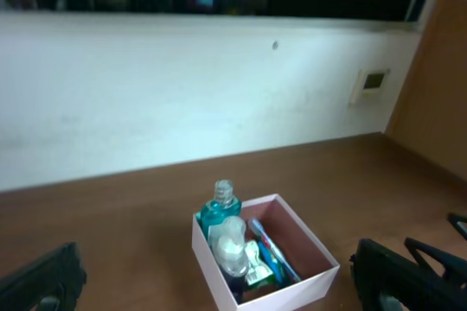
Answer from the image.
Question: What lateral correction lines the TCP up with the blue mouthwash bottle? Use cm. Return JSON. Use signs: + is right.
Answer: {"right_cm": 0.3}

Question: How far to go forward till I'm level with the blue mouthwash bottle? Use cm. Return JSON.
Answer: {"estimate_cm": 33.2}

